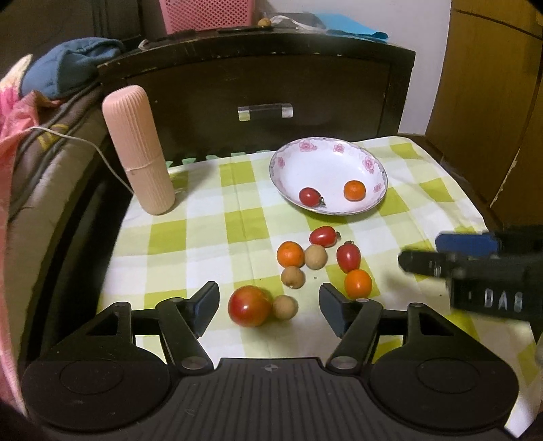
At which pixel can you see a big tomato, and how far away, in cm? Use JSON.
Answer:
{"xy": [250, 305], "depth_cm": 23.9}

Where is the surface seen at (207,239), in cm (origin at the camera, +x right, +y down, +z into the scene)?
(-8.5, 1.2, 33.5)

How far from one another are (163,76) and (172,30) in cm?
25.9

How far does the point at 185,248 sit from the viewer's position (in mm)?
325

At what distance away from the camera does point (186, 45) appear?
0.963ft

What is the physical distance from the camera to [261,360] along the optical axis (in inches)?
2.45

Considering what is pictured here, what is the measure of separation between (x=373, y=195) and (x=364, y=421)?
0.359 metres

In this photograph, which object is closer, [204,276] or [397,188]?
[204,276]

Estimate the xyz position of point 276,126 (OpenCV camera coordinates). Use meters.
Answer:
(0.009, -0.187, 0.430)

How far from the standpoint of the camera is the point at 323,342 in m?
0.248

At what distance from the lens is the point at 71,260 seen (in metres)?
0.256

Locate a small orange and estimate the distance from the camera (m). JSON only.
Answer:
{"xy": [354, 189], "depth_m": 0.354}

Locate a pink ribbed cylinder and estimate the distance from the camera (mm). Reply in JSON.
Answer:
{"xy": [139, 149], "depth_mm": 271}

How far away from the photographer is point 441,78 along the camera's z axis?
2.305ft

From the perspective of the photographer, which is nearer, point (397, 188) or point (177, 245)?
point (177, 245)

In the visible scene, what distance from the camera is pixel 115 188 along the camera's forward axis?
39.8 cm

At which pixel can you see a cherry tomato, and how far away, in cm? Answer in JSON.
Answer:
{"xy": [310, 196], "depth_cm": 34.9}

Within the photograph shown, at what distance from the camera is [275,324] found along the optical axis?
0.261m

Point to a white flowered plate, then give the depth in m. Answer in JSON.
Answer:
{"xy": [281, 159], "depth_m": 0.405}

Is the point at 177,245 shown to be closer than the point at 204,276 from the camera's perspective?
No

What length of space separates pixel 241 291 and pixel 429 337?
20.3 centimetres

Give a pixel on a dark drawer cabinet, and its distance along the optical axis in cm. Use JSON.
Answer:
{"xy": [265, 84], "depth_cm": 36.8}

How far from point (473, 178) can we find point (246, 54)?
0.839m
